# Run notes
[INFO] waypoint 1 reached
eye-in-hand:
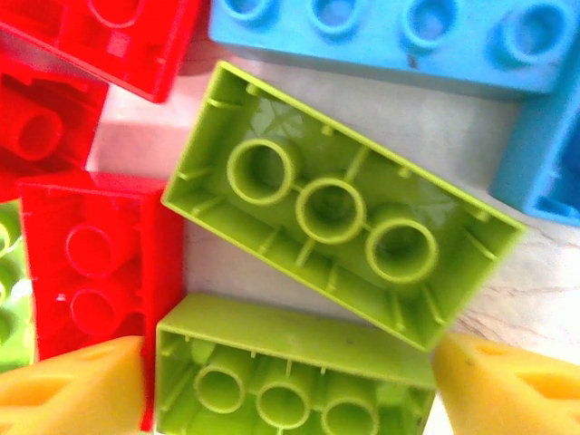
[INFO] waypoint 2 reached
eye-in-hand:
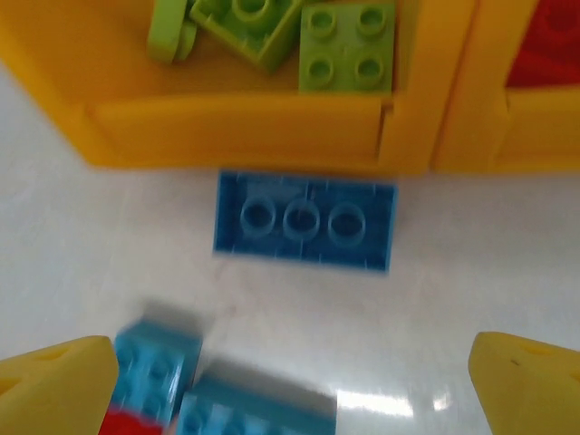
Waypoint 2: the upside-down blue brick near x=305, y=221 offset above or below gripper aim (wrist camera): Up 1.4 centimetres.
